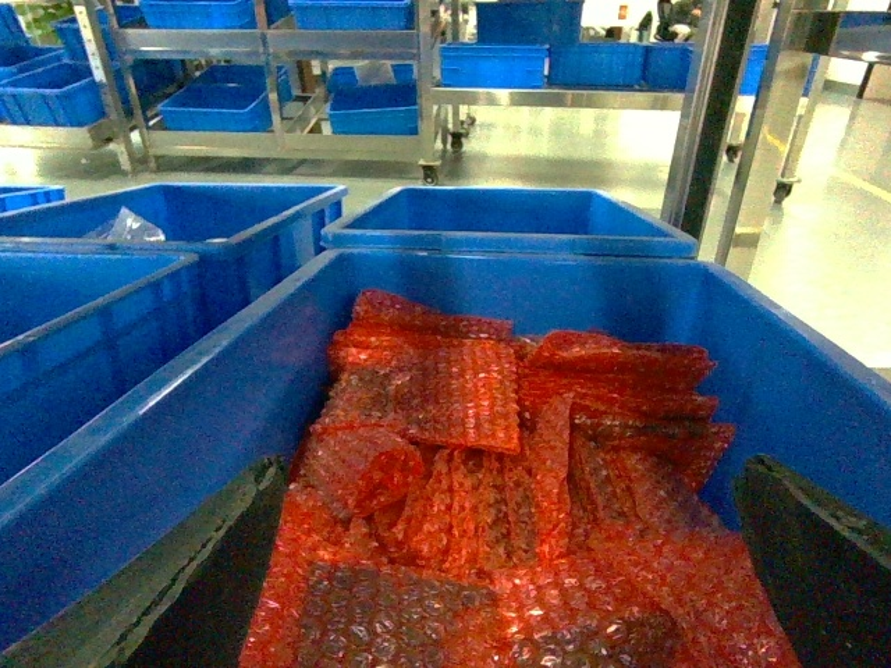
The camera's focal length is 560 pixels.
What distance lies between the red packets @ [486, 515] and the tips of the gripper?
218mm
